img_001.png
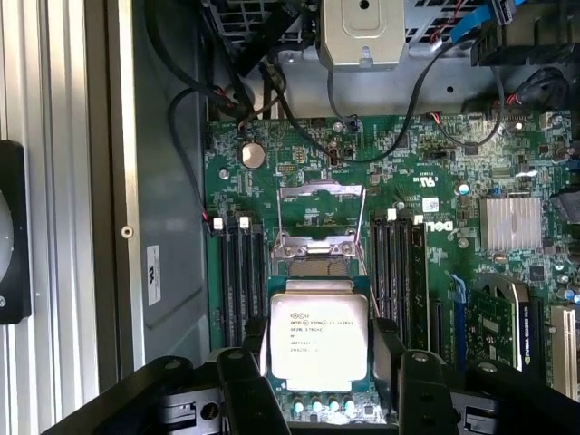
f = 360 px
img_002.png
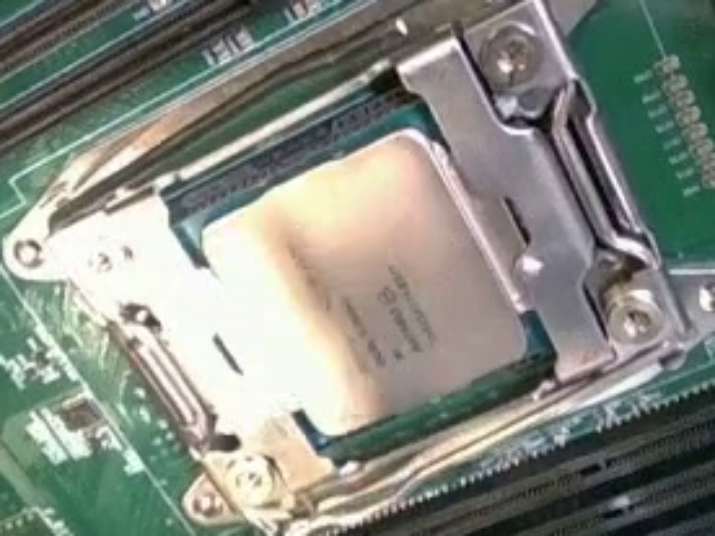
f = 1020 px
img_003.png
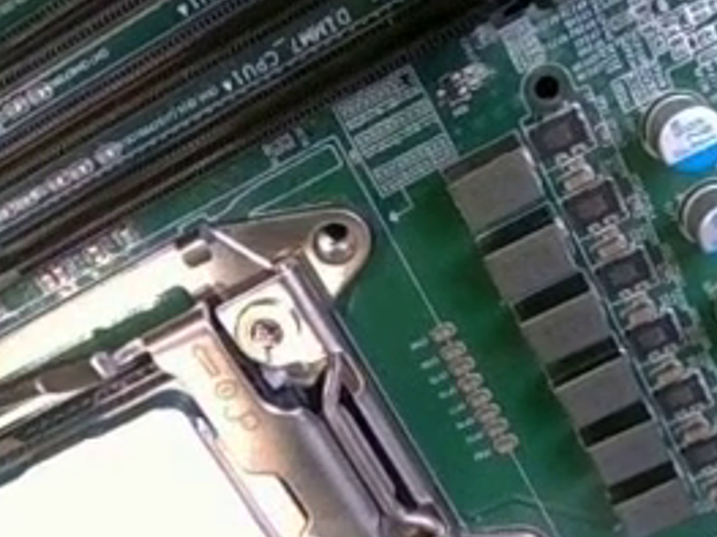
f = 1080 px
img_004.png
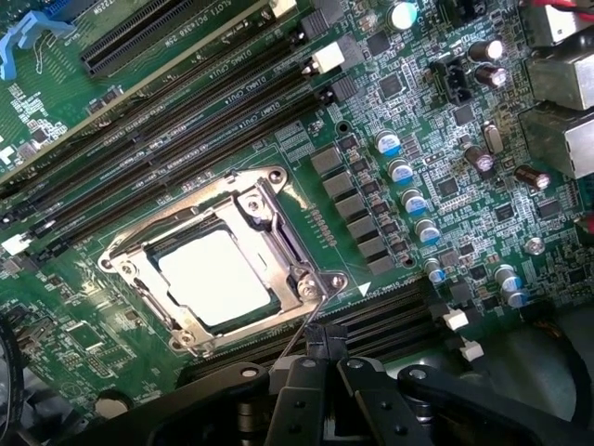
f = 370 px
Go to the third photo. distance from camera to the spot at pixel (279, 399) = 144mm
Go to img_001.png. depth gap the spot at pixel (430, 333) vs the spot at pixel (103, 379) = 148mm
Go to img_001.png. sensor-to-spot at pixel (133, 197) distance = 143mm
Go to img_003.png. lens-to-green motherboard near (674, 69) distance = 134mm
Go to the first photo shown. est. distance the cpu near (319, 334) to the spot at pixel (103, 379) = 88mm
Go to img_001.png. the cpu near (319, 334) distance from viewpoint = 140mm
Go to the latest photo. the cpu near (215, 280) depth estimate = 164mm
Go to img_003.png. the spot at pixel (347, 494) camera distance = 147mm
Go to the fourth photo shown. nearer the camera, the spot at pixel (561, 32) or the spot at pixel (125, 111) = The spot at pixel (561, 32)
